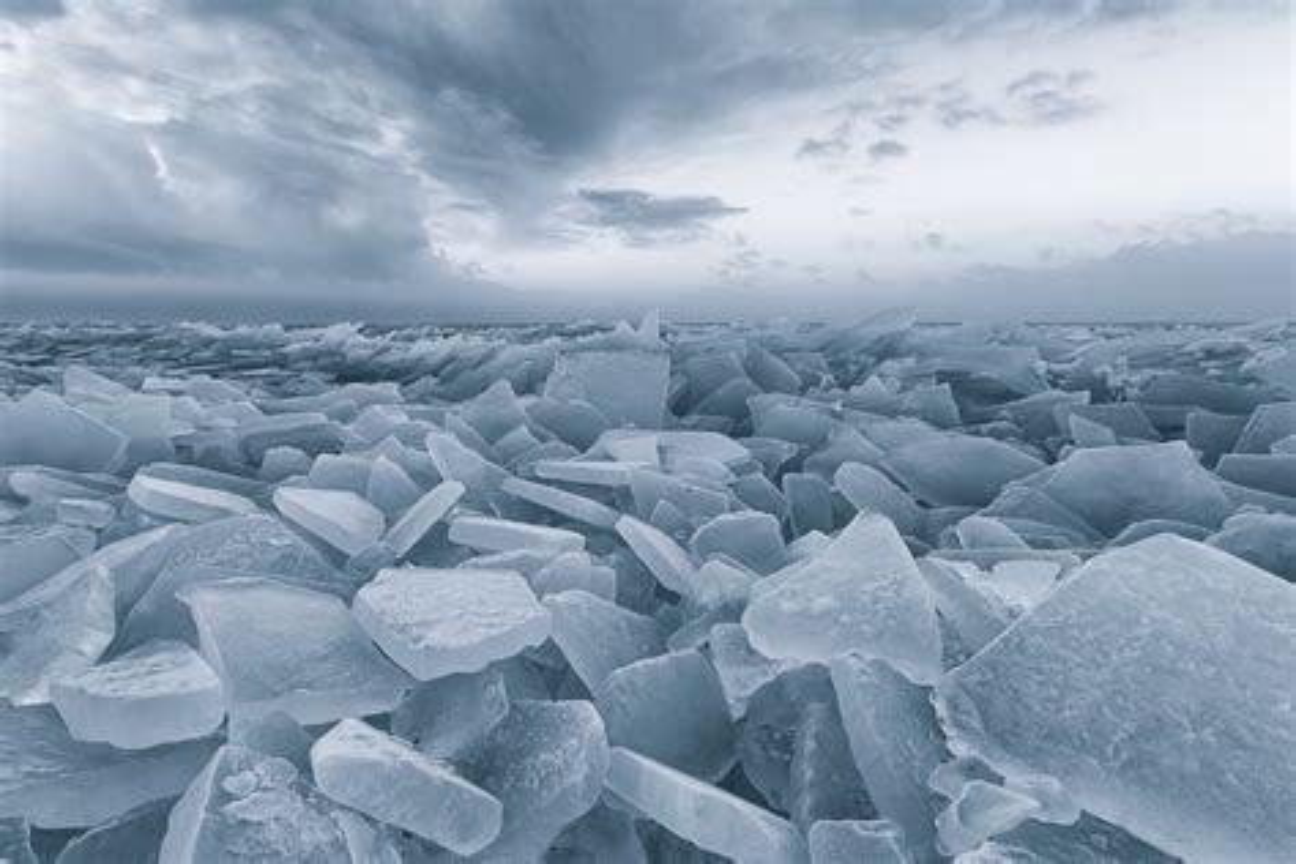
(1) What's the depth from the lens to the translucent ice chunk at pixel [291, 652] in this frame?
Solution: 2.11 m
